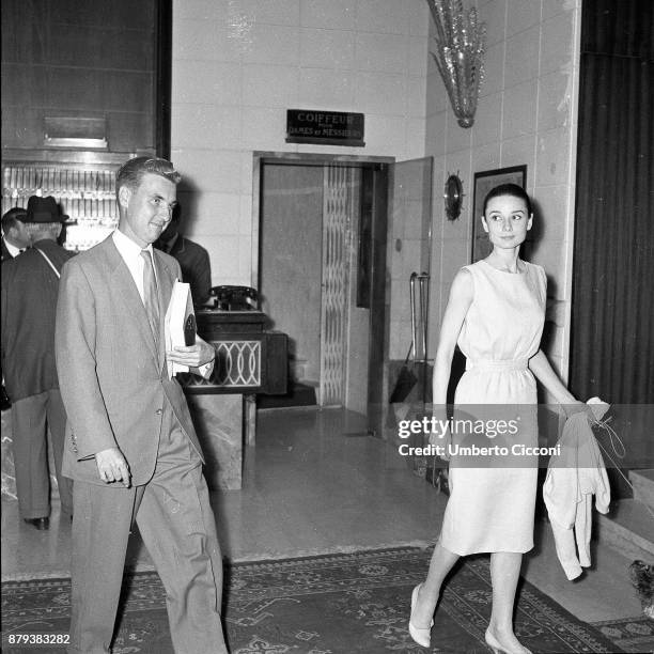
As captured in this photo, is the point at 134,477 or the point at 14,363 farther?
the point at 14,363

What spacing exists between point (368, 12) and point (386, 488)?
128 inches

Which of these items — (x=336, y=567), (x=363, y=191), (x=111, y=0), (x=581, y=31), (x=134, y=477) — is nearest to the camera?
(x=134, y=477)

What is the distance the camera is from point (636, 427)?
4.80m

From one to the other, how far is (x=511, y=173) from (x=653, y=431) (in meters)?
1.71

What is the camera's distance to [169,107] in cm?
609

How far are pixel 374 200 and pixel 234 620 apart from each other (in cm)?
448

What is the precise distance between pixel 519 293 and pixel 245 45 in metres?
4.02

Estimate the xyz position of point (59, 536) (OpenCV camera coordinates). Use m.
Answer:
(-1.30, 1.02, 4.23)

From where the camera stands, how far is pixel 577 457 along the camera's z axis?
300 cm

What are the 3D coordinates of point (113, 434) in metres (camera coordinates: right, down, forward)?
(-0.64, 0.32, 2.62)

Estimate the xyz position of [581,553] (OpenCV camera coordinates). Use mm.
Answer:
(886, 786, 3031)

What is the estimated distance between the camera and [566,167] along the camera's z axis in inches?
183

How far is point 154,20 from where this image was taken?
5984mm

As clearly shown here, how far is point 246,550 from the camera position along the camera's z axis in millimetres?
4043

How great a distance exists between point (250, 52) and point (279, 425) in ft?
9.57

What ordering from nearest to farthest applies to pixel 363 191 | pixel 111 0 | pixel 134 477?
1. pixel 134 477
2. pixel 111 0
3. pixel 363 191

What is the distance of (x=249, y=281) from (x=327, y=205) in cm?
194

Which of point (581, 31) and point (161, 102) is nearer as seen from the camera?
point (581, 31)

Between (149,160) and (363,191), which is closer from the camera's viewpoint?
(149,160)

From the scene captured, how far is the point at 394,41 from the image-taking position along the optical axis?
612 centimetres

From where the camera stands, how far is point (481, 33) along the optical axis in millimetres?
5488

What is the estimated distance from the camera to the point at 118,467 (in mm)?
2510
